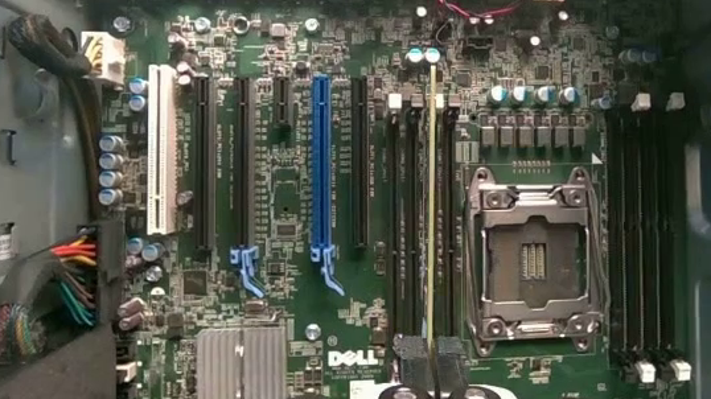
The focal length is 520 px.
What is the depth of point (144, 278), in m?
0.27
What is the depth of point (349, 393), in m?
0.28
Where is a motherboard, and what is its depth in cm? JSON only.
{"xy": [340, 181], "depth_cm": 28.4}
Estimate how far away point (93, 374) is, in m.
0.23
